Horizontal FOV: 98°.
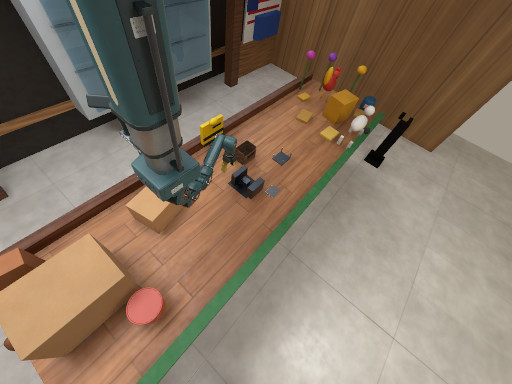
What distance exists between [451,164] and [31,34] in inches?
214.13

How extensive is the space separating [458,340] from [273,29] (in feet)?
15.91

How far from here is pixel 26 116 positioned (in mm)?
2302

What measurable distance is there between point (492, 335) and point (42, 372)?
354.1 centimetres

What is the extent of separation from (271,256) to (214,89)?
9.880 feet

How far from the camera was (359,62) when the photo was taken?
358.7cm

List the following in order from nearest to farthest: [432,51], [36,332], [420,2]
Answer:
[36,332], [420,2], [432,51]

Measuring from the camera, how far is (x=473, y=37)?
2.67 meters

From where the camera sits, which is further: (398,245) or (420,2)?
(420,2)

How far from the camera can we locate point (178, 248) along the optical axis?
4.513 feet

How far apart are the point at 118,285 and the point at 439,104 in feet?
14.29

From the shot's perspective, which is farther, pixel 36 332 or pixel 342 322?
pixel 342 322

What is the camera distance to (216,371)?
5.667 ft

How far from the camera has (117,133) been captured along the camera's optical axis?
295.3 cm

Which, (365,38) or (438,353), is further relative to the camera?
(365,38)

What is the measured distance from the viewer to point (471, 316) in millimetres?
2248

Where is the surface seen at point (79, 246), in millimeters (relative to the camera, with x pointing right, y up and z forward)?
(-831, -257, 1039)

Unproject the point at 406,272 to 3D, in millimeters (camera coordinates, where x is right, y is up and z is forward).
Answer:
(1648, -882, 2418)

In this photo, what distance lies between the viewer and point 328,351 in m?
1.91

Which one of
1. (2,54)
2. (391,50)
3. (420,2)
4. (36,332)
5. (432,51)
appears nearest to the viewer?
(36,332)

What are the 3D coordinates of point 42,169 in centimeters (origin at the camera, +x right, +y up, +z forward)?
(-241.5, 25.5, 249.7)

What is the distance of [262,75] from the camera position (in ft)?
14.12

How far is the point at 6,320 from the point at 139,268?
1.700 feet
